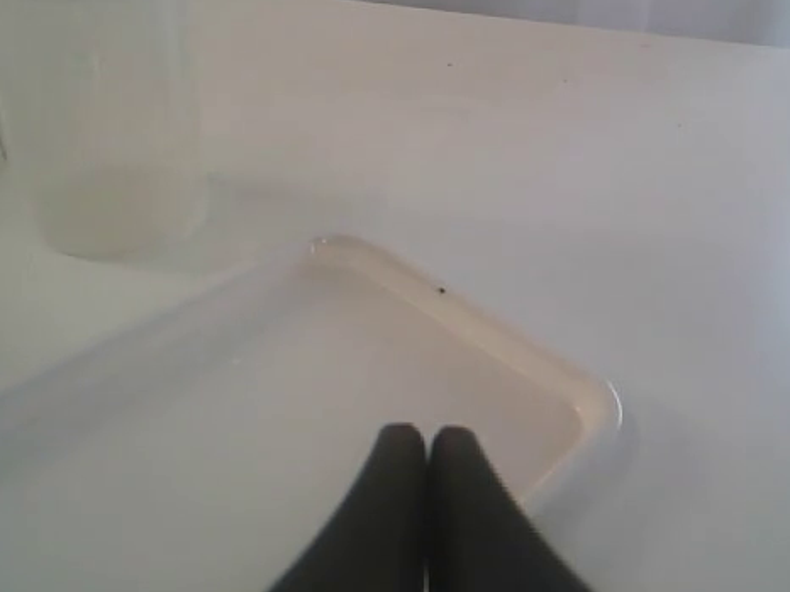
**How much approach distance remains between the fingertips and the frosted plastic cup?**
21.8 cm

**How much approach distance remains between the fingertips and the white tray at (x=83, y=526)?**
12.4 cm

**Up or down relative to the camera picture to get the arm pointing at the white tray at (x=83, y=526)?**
down

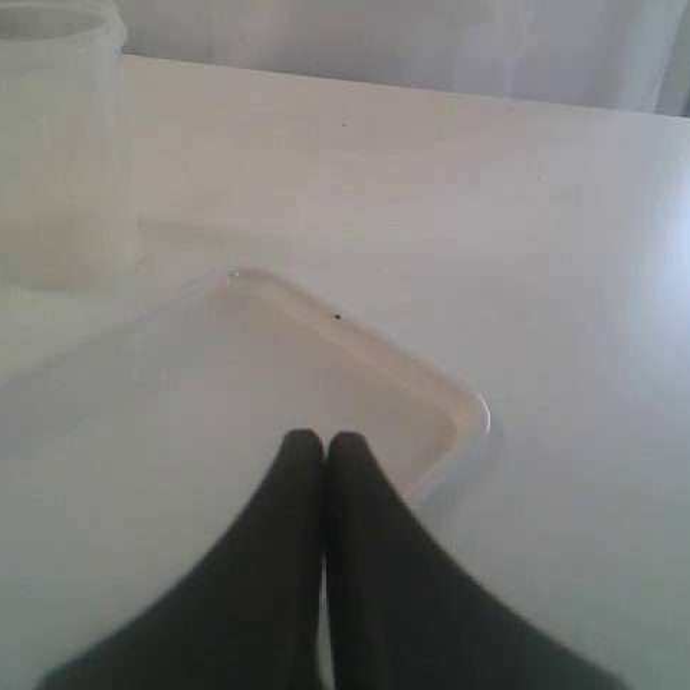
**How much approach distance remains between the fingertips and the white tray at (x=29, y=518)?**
12.3 cm

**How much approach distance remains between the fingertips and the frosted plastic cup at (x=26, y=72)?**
21.8 cm

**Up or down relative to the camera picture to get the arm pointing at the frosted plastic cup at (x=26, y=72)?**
up

